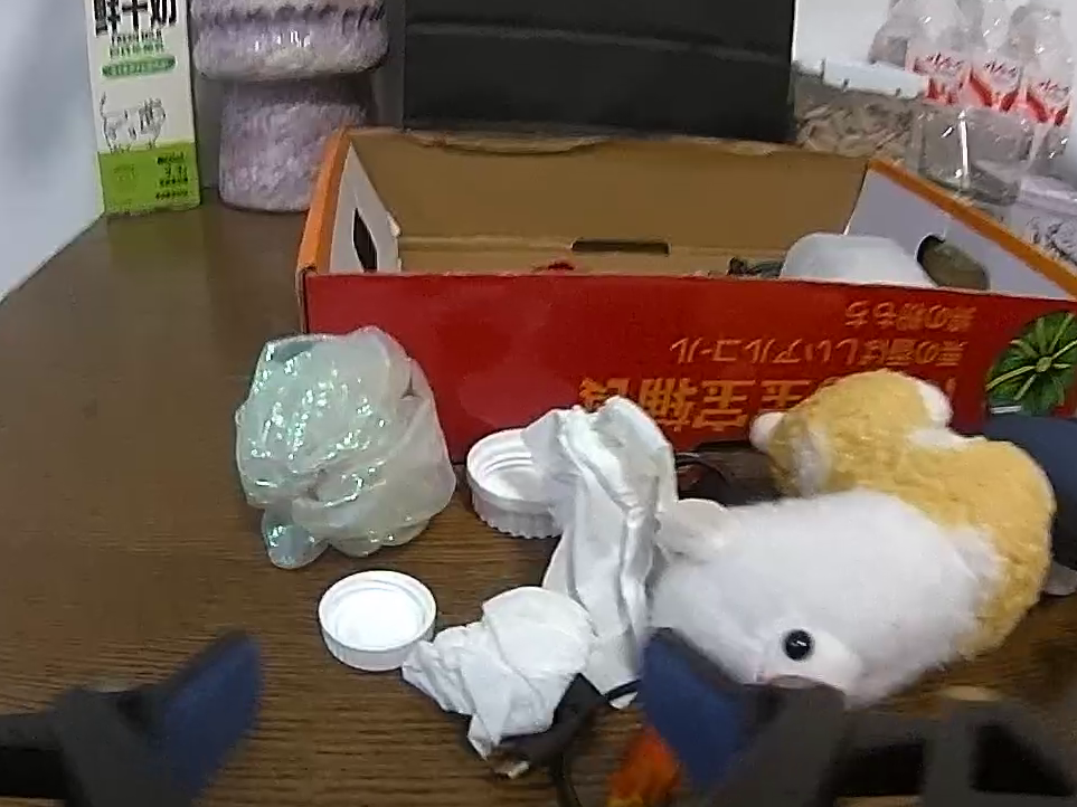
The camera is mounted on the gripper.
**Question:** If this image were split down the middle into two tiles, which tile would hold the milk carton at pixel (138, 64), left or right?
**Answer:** left

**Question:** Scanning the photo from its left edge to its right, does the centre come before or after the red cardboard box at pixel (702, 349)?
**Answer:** before

